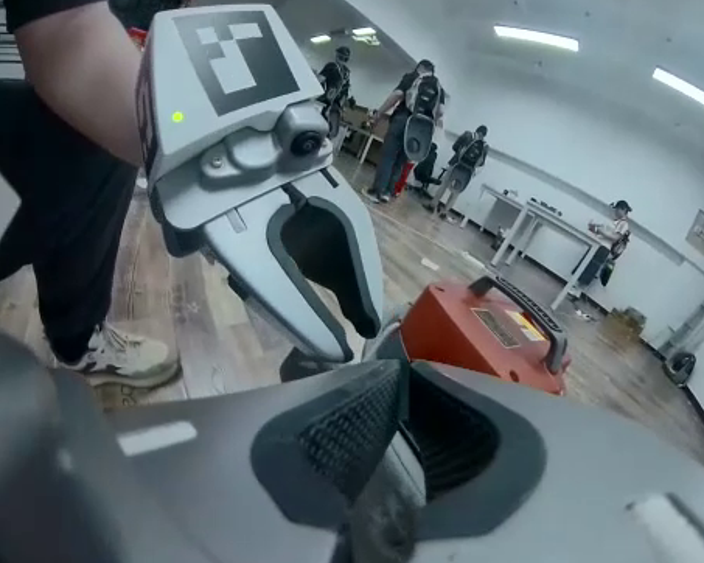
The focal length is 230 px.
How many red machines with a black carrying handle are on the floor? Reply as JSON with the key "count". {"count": 1}
Guess how far the orange vacuum at (493, 321) is from the lens. 24 centimetres.
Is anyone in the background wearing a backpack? Yes, people in the background are wearing backpacks.
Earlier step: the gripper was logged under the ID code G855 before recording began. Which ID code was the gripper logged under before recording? The gripper was logged under the ID code G855.
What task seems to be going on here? Someone seems to be using hand-held grippers to work with a red machine on the floor.
